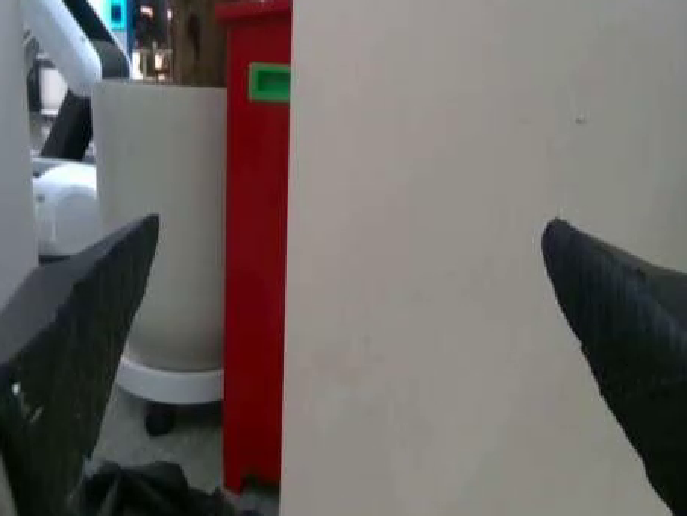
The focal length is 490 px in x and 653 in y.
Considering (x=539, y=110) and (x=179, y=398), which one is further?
(x=179, y=398)

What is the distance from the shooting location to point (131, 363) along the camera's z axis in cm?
90.5

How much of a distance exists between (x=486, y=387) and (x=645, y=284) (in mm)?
422

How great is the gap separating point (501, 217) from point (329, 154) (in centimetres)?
17.5

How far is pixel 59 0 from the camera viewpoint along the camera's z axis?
5.082ft

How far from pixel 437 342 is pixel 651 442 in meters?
0.417

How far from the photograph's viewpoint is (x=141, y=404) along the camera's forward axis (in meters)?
0.988

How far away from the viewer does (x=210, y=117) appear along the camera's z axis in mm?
794

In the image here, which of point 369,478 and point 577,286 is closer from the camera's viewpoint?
point 577,286

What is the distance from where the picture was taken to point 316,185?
52.4 cm

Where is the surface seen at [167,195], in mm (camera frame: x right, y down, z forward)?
(-294, -79, 806)

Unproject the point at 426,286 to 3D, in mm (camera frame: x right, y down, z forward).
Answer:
(83, 21, 503)

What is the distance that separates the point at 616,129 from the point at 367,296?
0.253 meters

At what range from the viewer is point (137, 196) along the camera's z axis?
32.14 inches

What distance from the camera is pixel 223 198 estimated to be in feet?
2.741

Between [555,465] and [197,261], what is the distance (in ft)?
1.943

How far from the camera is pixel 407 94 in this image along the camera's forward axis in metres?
0.476

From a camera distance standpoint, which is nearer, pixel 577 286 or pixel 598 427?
pixel 577 286

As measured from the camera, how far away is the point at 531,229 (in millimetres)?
461

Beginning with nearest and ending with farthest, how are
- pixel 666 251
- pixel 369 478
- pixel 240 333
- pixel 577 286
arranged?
pixel 577 286
pixel 666 251
pixel 369 478
pixel 240 333

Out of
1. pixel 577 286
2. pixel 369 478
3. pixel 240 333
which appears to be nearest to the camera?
pixel 577 286

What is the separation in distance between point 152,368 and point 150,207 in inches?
9.62

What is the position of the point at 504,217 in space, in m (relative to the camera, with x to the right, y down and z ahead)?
(0.149, -0.028, 0.467)
